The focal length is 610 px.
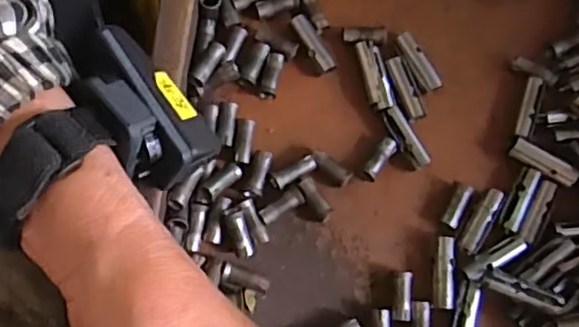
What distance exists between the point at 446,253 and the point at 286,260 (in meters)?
0.082

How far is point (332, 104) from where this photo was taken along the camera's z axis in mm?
352

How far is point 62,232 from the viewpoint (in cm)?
21.6

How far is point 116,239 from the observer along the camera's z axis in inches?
8.20

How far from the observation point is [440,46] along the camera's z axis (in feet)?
1.217

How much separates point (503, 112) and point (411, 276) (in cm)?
11.2

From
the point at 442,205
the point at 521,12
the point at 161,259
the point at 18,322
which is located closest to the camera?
the point at 161,259

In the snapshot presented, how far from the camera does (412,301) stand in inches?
12.72

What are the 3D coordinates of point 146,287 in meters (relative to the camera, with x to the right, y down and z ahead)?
(-0.048, 0.041, 0.200)

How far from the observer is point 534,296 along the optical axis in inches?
12.46

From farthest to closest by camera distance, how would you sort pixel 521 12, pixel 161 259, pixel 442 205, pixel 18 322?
1. pixel 521 12
2. pixel 442 205
3. pixel 18 322
4. pixel 161 259

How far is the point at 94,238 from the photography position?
0.209 meters

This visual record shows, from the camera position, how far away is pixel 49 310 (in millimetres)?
307

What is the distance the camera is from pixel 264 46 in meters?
0.346

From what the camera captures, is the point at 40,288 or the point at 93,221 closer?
the point at 93,221

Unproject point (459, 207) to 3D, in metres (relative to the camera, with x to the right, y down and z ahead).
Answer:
(0.089, 0.023, 0.336)

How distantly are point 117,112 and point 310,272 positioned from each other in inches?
5.68

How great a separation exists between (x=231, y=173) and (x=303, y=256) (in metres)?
0.059

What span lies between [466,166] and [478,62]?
65 millimetres

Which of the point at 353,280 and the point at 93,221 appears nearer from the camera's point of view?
the point at 93,221

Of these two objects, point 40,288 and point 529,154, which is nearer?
point 40,288

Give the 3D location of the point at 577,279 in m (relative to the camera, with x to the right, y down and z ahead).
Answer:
(0.148, 0.060, 0.335)

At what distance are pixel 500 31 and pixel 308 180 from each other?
150mm
